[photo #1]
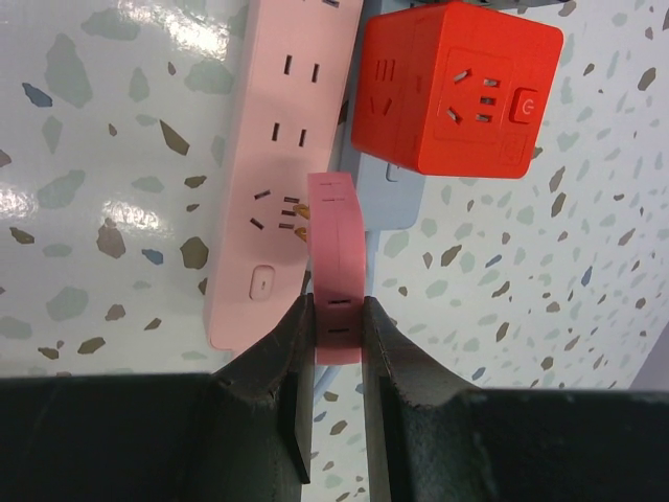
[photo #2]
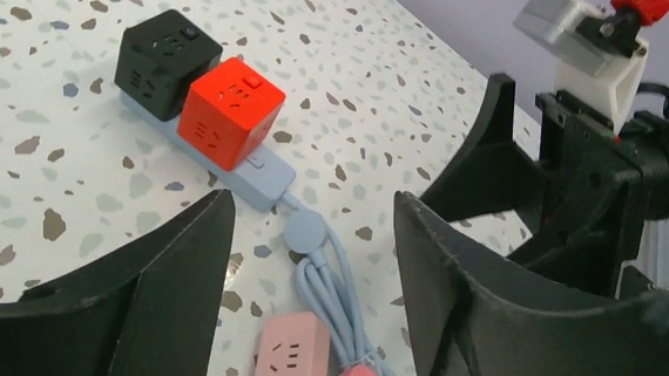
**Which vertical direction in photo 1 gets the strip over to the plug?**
Down.

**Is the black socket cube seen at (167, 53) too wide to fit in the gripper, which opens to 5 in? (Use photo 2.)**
No.

